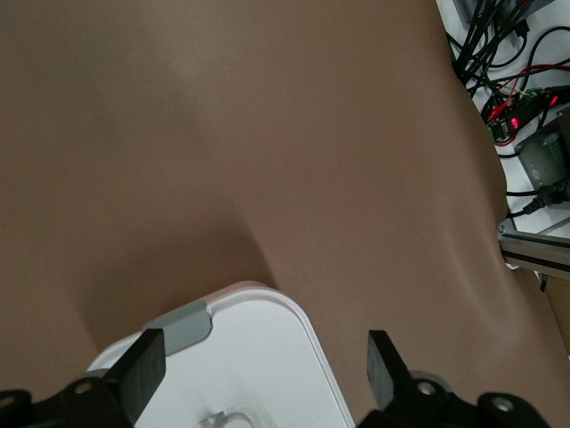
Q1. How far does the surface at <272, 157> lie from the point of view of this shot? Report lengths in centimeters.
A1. 48.3

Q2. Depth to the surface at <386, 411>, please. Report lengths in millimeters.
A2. 88

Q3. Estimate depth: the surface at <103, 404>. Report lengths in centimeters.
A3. 9.5

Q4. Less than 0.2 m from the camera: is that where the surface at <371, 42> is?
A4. no

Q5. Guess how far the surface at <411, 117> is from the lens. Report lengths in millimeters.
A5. 508

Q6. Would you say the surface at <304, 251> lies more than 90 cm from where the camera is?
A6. no

